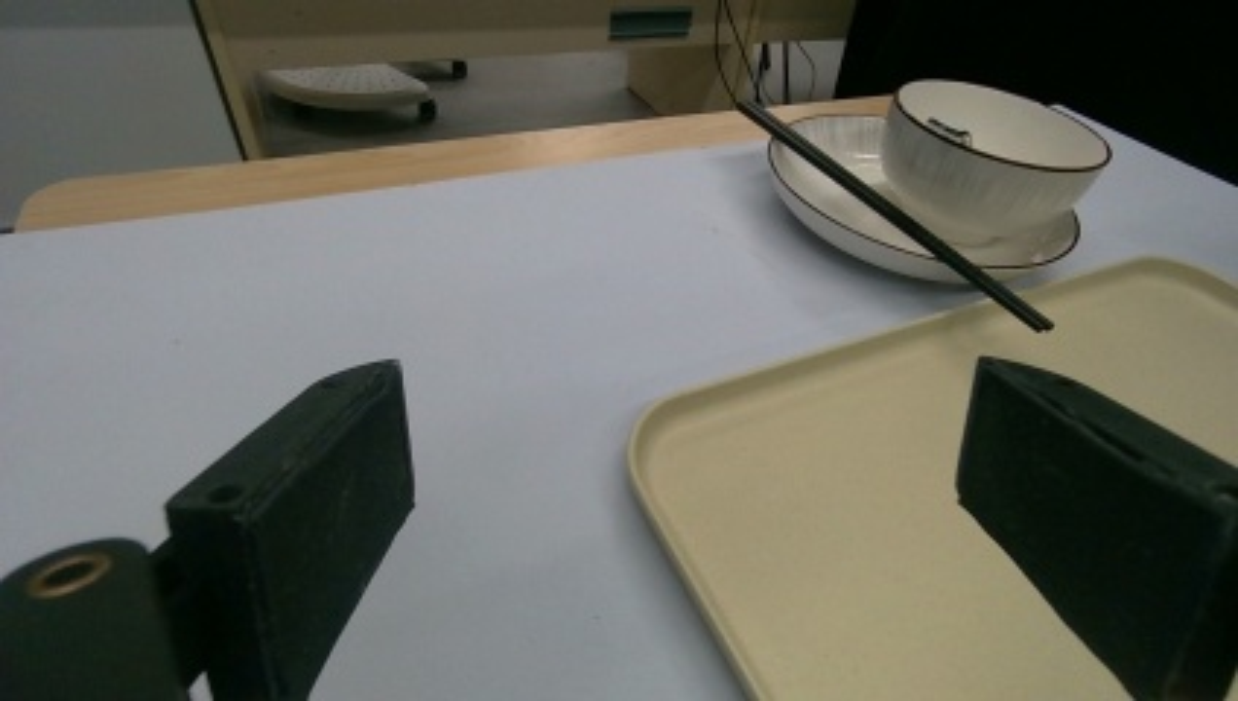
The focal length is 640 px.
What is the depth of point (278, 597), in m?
0.065
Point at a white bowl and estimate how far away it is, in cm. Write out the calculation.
Position in the image: (994, 162)
Endpoints: (887, 136), (1078, 199)
Apparent size = √((1078 - 887)² + (199 - 136)²) = 201 px
True size ≈ 10.0 cm
Distance from the camera = focal length · true size / apparent size = 640 · 10.0 / 201 = 31.8 cm
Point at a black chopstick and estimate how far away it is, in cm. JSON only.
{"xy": [944, 252], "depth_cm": 30.4}
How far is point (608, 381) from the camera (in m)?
0.269
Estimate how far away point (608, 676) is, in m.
0.182
